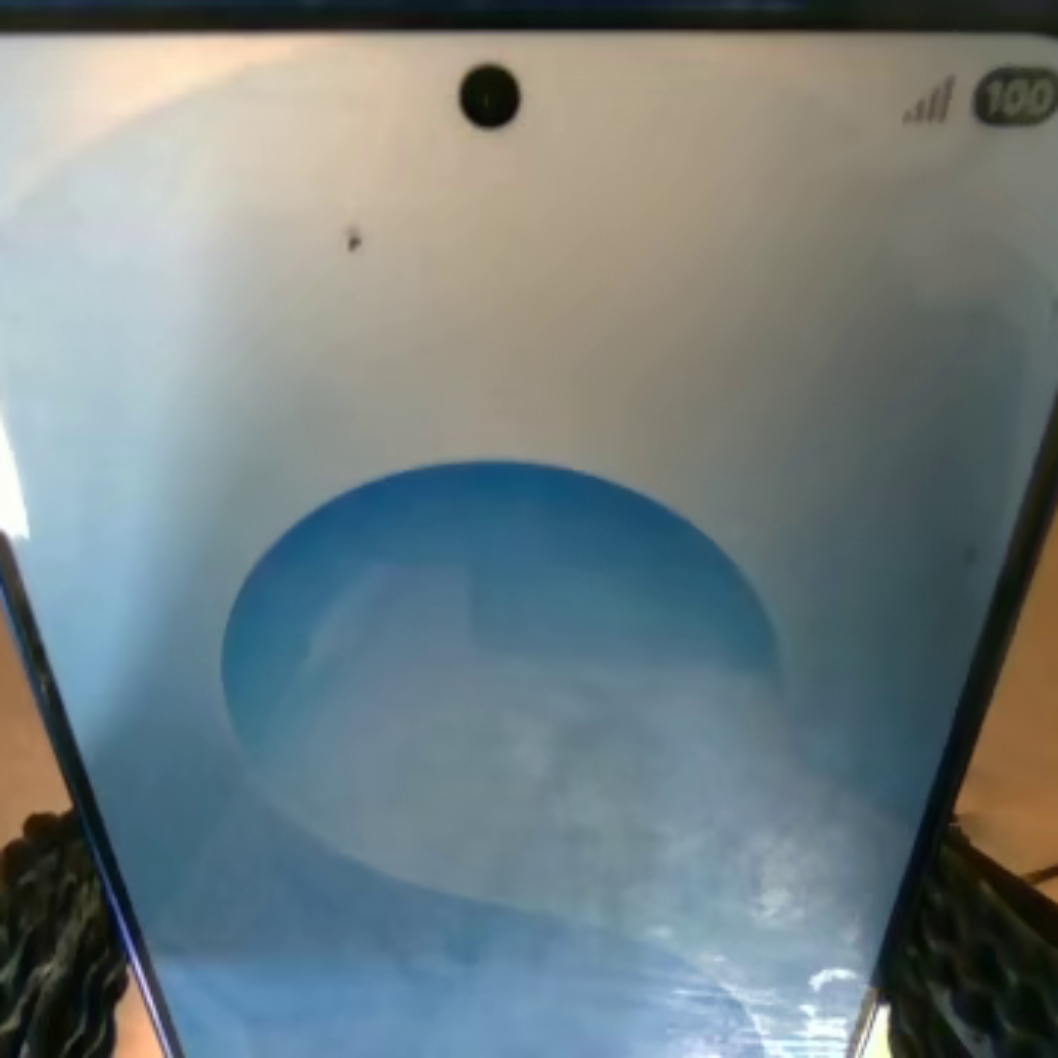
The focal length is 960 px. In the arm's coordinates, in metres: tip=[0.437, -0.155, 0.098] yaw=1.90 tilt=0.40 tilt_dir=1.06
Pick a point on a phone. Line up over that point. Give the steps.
Phone: at (509, 342)
Where the gripper would land: (519, 869)
Offset right in the picture ≈ 0.001 m
Offset up in the picture ≈ 0.056 m
Picture right, in the arm's axes = (cos(yaw), sin(yaw)) = (cos(1.90), sin(1.90)) = (-0.323, 0.946)
Picture up, in the arm's axes = (-sin(yaw), cos(yaw)) = (-0.946, -0.323)
Move = offset right * picture right + offset up * picture up = 0.001 * (-0.323, 0.946) + 0.056 * (-0.946, -0.323) = (-0.053, -0.017) m
Target = tip + move = (0.437, -0.155) + (-0.053, -0.017) = (0.384, -0.172) m
Distance to move = sqrt((-0.053)^2 + (-0.017)^2) = 0.056 m
Lined up to begin with (within 0.02 m)? 0.056 >= 0.02, so no
